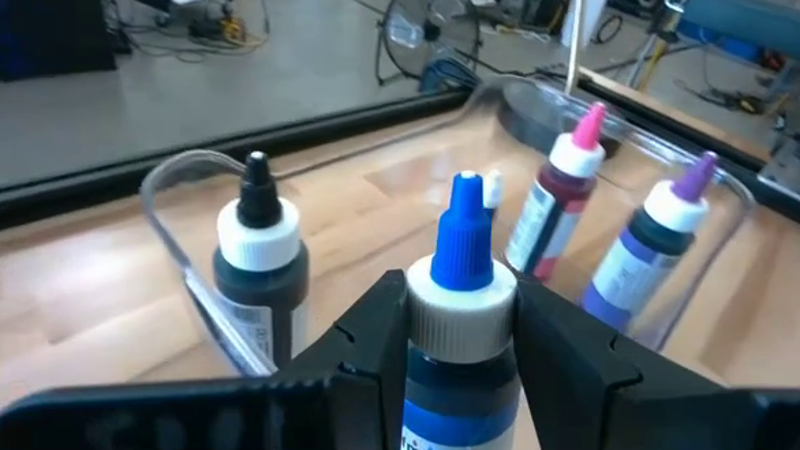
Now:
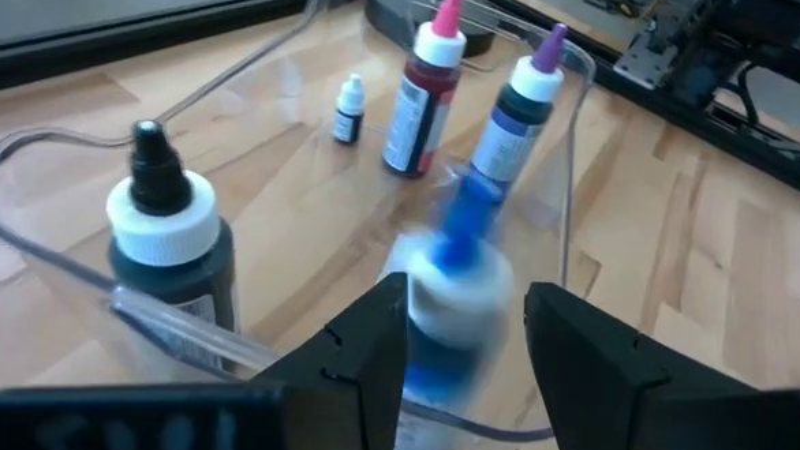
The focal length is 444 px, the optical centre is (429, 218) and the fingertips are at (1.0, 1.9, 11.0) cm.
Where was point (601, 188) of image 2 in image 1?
[752, 318]
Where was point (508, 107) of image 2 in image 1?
[639, 231]
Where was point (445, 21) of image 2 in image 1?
[586, 135]
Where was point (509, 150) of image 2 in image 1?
[632, 276]
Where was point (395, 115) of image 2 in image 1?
[521, 214]
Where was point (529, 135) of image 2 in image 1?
[658, 264]
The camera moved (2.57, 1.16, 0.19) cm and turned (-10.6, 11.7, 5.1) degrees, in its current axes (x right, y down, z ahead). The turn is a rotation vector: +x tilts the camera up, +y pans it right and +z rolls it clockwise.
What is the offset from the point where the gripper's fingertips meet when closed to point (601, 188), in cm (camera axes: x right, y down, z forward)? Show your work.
In image 1: (752, 318)
Lens distortion: small, but the parallax is too slight for a reliable depth
Depth by eye ≈ 33.7 cm
Right of the camera = (x − centre x) × depth ÷ focal length = (601 − 429) × 33.7 ÷ 444 = 13.1 cm
Down from the camera = (y − centre y) × depth ÷ focal length = (188 − 218) × 33.7 ÷ 444 = -2.3 cm
Offset = (right, down, depth) − fingertips = (13.1, -2.3, 33.7) − (1.0, 1.9, 11.0) = (12.1, -4.2, 22.7) cm
If I closed now, would that point be between the fingertips? no
